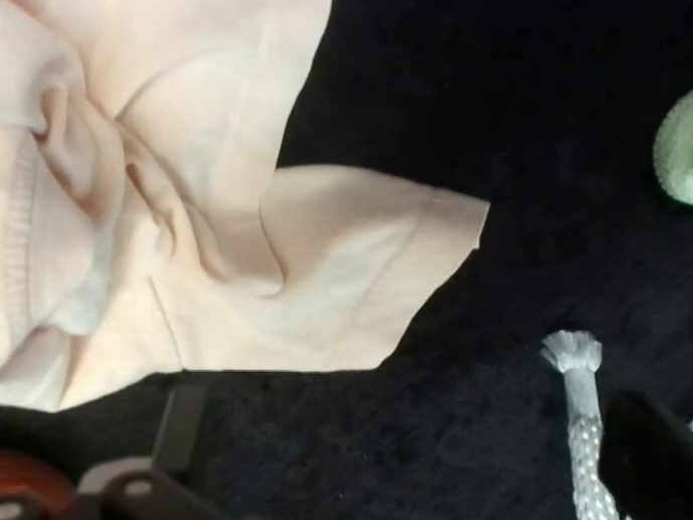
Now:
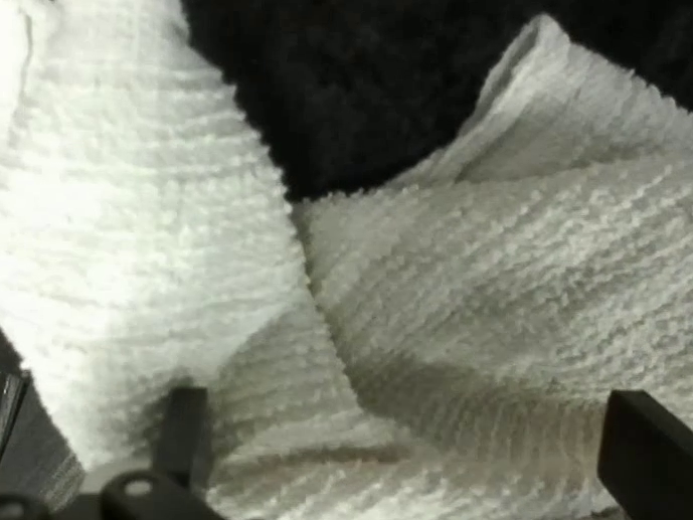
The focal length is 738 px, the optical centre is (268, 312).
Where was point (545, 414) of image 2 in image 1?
out of view
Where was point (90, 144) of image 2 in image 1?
out of view
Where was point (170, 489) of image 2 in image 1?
on the gripper
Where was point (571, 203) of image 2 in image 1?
out of view
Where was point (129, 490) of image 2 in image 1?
on the gripper
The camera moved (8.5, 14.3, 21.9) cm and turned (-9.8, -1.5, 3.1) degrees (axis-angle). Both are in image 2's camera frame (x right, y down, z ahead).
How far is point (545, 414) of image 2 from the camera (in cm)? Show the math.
In image 1: out of view, so can't triangulate
Depth ≈ 16.6 cm
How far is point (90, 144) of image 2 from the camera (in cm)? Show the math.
In image 1: out of view, so can't triangulate
Depth ≈ 13.9 cm
